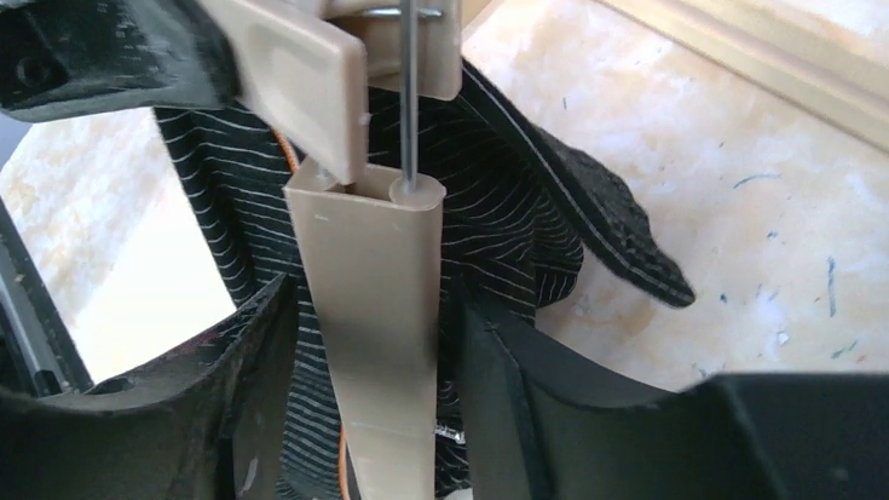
How far forward must the end effector still travel before its fingertips come level with the underwear? Answer in inches. Reply in plain English. -> The along-axis distance from the fingertips to the underwear works out to 0.6 in.
How far are the fingers' ends from the beige clip located at (368, 230)? Answer in inches. Reply in plain English. -> The distance from the fingertips to the beige clip located at (368, 230) is 2.0 in.
Tell me the sideways offset of the underwear relative to the end effector. Answer in inches. Reply in plain English. -> Seen from the wrist camera, the underwear is offset from the fingertips by 1.9 in right.
